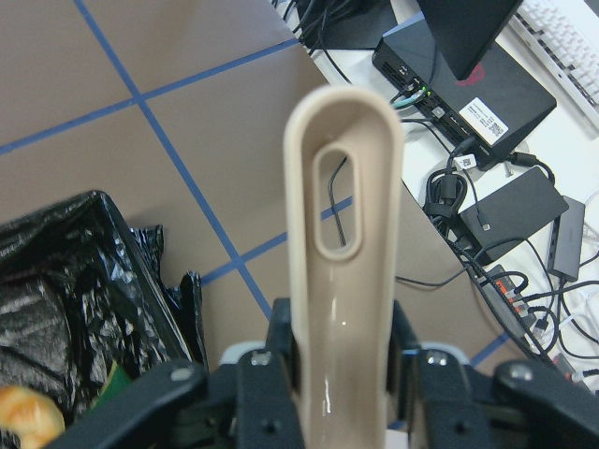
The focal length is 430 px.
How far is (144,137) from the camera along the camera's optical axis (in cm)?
54.6

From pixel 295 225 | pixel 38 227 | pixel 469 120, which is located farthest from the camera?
pixel 469 120

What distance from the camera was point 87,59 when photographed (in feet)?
1.891

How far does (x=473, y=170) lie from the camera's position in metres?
0.703

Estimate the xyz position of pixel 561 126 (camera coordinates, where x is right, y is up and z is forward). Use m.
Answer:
(0.492, 0.185, 0.825)

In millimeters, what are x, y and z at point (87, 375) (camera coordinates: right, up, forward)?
(-201, -142, 402)

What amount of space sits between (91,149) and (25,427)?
30.8 cm

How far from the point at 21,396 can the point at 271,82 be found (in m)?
0.477

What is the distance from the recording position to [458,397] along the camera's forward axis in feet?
0.299

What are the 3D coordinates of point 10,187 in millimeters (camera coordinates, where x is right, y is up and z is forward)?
(-328, 40, 484)

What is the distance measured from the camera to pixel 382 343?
0.137m

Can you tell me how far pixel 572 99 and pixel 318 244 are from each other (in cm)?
90.9

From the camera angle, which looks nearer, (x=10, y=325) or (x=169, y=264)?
(x=10, y=325)

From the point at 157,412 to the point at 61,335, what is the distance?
0.377m

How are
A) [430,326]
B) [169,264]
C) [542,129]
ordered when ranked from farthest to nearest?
[542,129]
[430,326]
[169,264]

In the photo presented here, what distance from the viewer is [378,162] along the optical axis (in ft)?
0.434

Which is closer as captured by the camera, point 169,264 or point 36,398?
point 36,398

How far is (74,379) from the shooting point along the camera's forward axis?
0.401 m

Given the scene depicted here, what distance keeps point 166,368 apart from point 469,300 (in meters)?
0.506

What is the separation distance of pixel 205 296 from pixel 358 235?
365 mm

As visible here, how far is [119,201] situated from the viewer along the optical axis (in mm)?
506

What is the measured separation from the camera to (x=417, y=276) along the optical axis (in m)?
0.544

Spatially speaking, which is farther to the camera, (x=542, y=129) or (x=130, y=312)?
(x=542, y=129)
